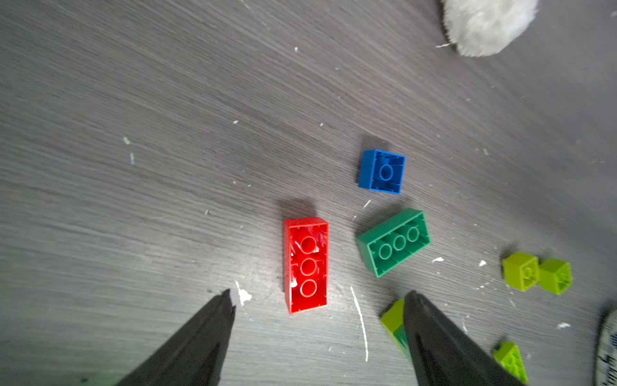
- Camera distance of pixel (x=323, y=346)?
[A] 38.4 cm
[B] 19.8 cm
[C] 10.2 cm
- B
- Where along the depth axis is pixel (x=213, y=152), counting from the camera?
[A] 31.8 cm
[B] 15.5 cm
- B
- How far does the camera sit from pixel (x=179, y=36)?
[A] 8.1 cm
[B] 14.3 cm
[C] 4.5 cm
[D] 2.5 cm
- B
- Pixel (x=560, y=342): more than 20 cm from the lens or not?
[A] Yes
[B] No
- A
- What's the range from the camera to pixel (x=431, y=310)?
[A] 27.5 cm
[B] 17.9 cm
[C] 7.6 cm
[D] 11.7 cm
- C
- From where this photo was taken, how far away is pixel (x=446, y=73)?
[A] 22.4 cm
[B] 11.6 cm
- A
